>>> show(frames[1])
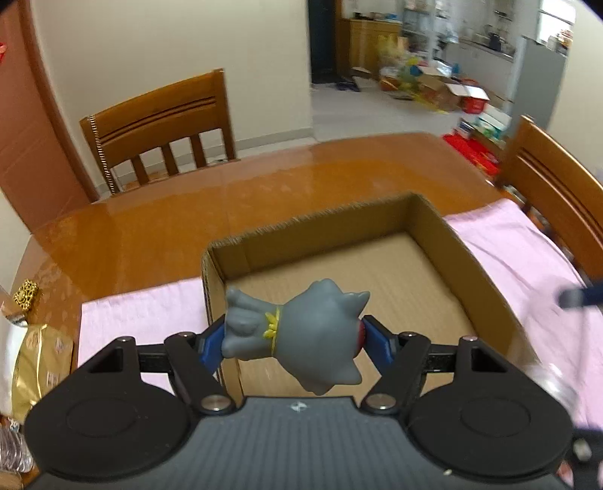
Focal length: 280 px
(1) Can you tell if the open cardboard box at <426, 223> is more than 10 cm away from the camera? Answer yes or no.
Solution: Yes.
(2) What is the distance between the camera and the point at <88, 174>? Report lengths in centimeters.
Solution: 164.0
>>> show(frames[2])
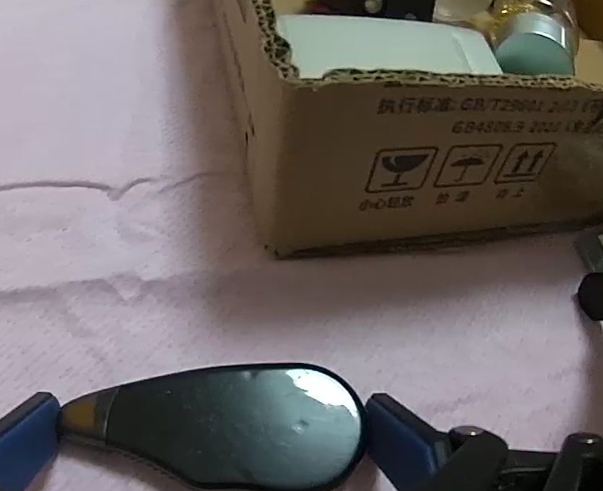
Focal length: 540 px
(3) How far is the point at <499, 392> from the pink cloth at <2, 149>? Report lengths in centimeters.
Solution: 21.2
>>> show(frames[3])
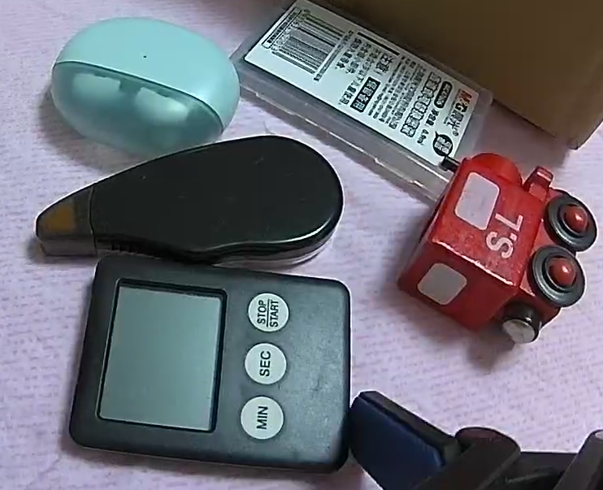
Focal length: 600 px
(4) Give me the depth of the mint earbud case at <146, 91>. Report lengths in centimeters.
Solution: 16.7
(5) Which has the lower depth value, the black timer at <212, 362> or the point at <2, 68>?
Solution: black timer at <212, 362>
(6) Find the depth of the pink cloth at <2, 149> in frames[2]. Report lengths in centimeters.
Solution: 19.7
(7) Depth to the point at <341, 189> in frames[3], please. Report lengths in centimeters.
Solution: 17.5
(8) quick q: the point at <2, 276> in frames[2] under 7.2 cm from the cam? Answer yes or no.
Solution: No.
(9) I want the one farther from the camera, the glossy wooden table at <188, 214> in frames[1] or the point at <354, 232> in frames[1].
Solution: glossy wooden table at <188, 214> in frames[1]
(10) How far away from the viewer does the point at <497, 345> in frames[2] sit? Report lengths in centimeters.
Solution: 17.8
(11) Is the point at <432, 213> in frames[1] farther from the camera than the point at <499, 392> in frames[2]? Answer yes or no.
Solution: Yes.
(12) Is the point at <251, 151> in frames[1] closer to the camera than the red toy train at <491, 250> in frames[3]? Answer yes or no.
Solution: No.
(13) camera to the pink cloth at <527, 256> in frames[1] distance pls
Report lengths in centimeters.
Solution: 31.5
